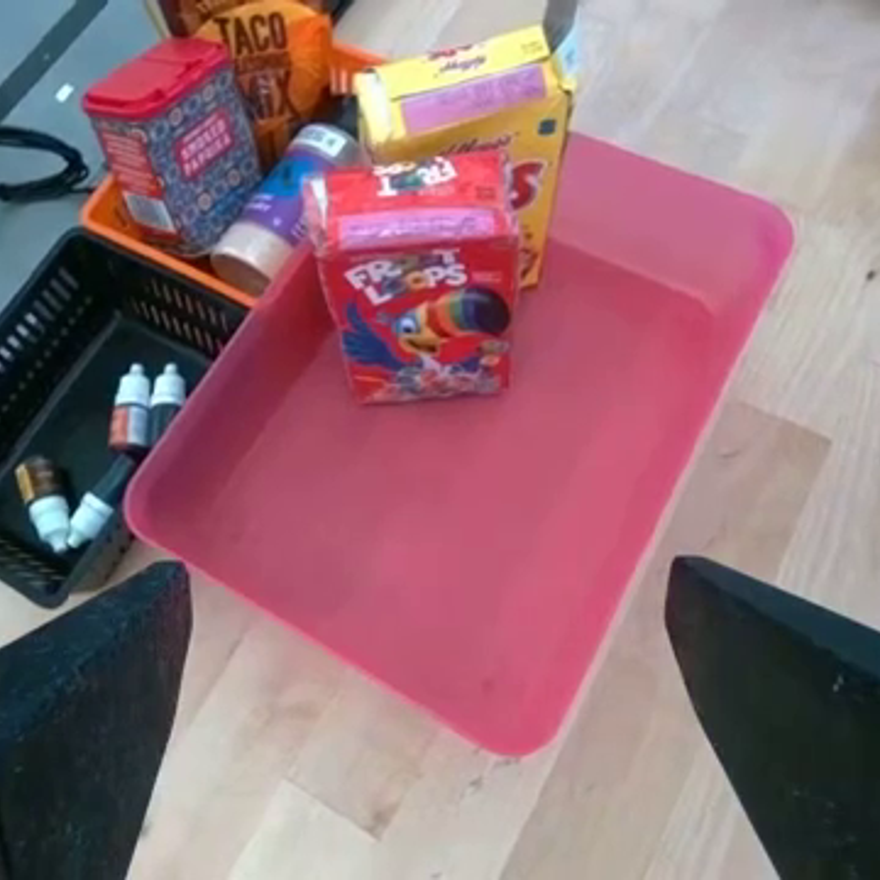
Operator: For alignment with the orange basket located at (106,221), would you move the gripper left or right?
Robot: Left, judging by the image.
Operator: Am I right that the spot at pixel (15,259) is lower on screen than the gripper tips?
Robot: No.
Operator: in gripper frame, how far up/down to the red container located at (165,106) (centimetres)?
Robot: The gripper's vertical error to the red container located at (165,106), expressed in its own frame, is 7.8 centimetres up.
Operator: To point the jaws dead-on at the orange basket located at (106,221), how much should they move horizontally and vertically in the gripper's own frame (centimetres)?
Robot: To center the orange basket located at (106,221) on the tool axis, the gripper moves 13.0 centimetres to the left and 2.8 centimetres up.
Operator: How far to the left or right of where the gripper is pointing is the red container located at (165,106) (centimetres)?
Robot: Best guess: 9.2 centimetres to the left.
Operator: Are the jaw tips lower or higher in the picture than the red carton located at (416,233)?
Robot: The jaw tips are lower in the picture.
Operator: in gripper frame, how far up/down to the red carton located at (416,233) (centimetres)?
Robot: The up/down move of the end effector in its own frame that lines it up with the red carton located at (416,233) is 3.2 centimetres up.
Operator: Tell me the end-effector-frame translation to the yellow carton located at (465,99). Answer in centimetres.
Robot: The hand-frame displacement from the fingertips to the yellow carton located at (465,99) is 3.2 centimetres to the right, 7.7 centimetres up and 22.1 centimetres forward.
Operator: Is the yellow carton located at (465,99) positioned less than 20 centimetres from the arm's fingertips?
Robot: No
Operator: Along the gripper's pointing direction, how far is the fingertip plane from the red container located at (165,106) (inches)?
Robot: The red container located at (165,106) is 11.0 inches ahead.
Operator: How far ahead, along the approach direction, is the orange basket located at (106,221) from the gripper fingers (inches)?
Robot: About 12.0 inches along the axis.
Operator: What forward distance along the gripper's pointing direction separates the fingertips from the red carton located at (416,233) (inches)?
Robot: 7.3 inches ahead.
